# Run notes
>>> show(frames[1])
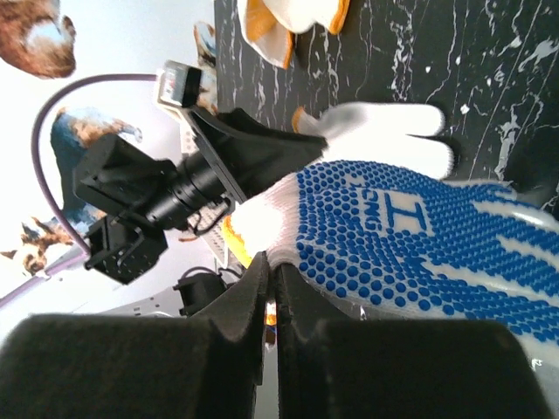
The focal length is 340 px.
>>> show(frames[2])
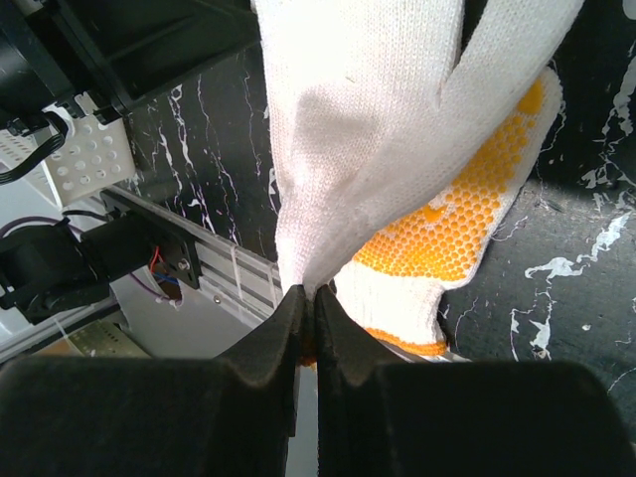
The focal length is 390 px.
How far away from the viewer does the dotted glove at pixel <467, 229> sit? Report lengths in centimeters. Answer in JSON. {"value_cm": 17.5}
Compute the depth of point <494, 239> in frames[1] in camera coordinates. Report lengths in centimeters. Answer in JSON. {"value_cm": 16.6}
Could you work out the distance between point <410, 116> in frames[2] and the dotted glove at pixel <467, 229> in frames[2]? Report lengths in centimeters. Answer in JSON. {"value_cm": 5.9}
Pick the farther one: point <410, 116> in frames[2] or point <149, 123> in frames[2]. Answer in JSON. {"value": "point <149, 123> in frames[2]"}
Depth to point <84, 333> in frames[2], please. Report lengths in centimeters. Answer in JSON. {"value_cm": 79.1}
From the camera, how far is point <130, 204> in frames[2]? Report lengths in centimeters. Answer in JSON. {"value_cm": 45.6}
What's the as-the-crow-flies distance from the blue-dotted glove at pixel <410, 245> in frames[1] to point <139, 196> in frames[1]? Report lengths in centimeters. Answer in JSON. {"value_cm": 30.0}
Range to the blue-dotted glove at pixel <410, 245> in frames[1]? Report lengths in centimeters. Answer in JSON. {"value_cm": 14.7}
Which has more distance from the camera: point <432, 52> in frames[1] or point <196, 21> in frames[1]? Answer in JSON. {"value": "point <196, 21> in frames[1]"}
